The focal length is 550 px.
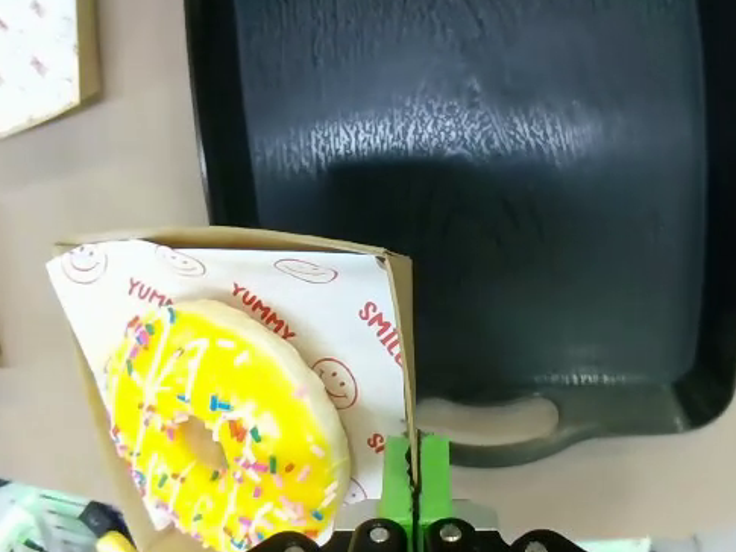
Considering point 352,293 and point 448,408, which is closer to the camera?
point 352,293

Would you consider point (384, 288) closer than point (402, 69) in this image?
Yes

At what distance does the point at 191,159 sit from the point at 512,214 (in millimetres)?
188

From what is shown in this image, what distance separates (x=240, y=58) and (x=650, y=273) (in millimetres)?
254

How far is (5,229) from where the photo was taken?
369 millimetres

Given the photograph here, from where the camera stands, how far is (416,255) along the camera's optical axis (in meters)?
0.296

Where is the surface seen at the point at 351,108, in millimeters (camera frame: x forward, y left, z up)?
(283, 10, 89)

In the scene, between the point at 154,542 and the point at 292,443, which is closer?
the point at 292,443

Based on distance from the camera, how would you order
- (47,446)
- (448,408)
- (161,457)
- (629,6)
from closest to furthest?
(161,457)
(629,6)
(448,408)
(47,446)

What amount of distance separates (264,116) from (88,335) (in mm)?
171

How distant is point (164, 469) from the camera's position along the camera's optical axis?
164mm

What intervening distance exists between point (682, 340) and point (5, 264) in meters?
0.484

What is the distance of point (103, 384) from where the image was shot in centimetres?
17.1

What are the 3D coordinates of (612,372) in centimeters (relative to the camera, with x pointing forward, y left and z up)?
(28.8, -13.9, -5.4)

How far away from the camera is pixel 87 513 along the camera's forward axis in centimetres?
64.3

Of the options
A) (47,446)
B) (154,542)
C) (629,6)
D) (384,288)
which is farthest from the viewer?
(47,446)

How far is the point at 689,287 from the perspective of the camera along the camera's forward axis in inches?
10.42

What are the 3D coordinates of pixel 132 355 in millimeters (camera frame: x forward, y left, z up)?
(156, 72, -23)

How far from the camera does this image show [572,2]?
0.242 m

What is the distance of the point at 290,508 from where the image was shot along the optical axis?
149 mm

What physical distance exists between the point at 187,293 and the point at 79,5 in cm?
26.0

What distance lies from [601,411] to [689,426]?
0.053m

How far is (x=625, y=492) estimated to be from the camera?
311 mm
